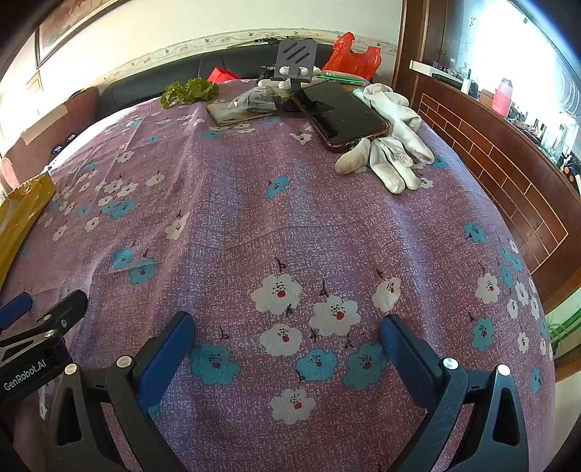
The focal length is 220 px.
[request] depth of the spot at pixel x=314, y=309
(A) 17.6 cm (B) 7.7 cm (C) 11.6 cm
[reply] C
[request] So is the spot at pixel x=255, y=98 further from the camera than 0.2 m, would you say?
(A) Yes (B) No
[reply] A
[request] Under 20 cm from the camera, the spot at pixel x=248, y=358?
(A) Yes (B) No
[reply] A
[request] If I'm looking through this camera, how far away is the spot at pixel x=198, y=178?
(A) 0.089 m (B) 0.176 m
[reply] B
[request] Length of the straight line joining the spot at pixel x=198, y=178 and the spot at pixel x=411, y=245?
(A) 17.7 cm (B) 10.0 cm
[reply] A
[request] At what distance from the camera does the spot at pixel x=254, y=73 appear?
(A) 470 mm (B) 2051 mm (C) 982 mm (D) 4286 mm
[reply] C
